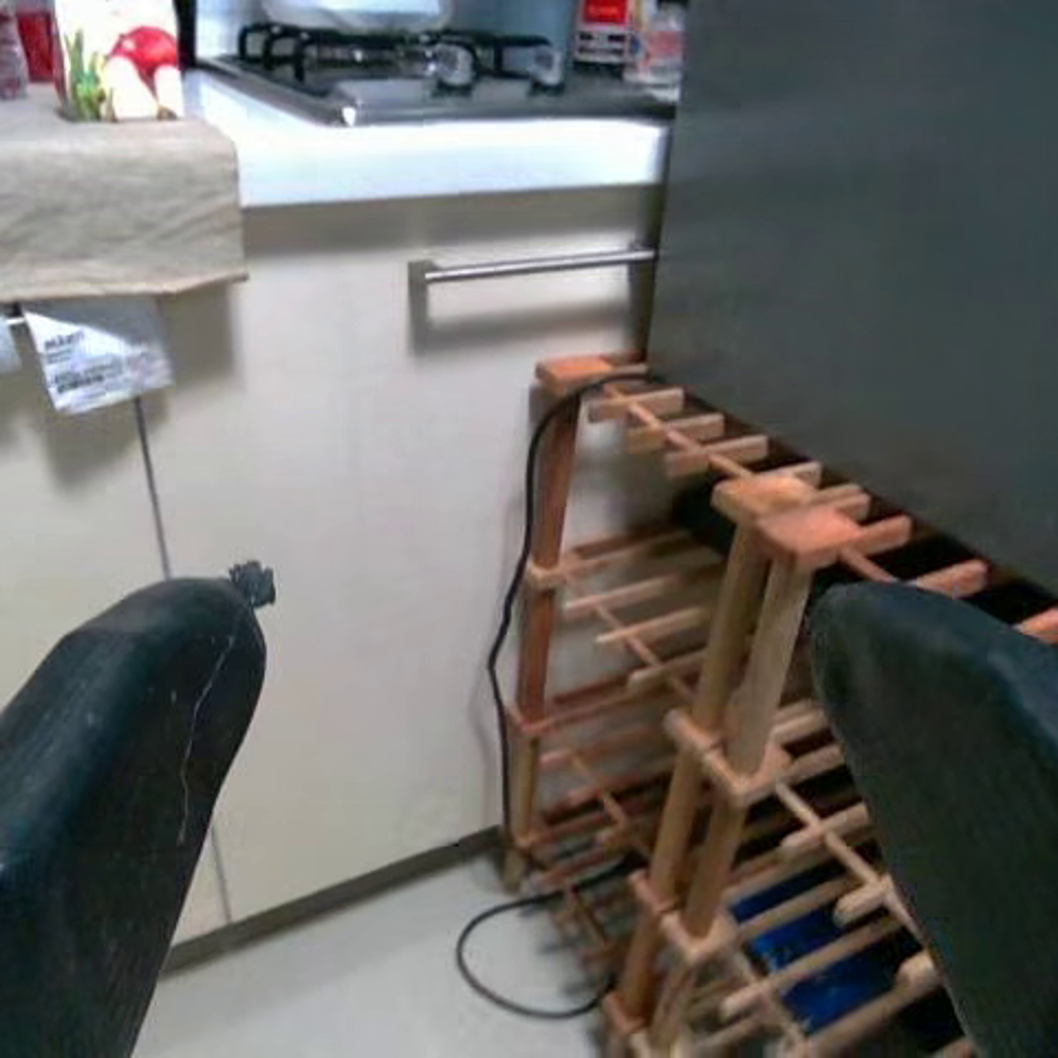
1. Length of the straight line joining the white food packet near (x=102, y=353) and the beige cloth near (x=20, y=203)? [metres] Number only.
0.082
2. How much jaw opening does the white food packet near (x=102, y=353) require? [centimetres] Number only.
6.3
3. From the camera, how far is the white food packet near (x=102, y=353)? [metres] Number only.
0.483
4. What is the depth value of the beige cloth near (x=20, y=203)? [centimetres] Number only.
44.1
